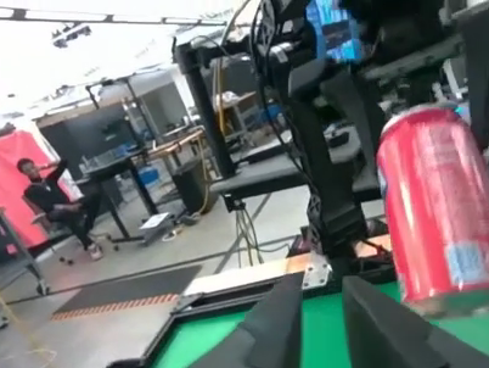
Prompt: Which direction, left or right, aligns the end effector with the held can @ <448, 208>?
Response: Right

